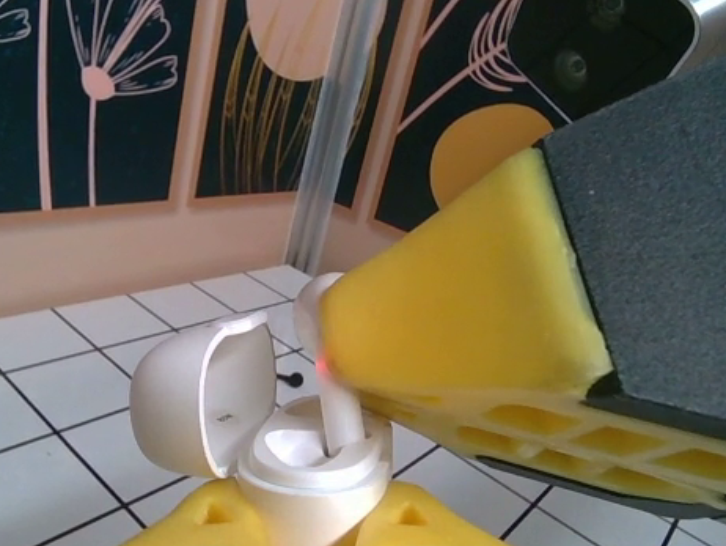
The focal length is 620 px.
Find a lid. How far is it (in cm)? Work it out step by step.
Location: (200, 391)
Endpoints: (202, 326), (202, 477)
Span in pixels = 477 - 326 = 151 px
Actual span ~ 2.1 cm
Distance from the camera = focal length * actual span / span in pixels = 620 * 2.1 / 151 = 8.6 cm
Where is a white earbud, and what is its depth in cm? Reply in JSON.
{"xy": [343, 417], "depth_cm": 9.1}
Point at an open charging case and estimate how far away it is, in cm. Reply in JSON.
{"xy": [310, 472], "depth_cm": 8.0}
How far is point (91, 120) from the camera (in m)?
0.655
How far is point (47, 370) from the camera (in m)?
0.588
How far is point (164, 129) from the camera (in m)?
0.728
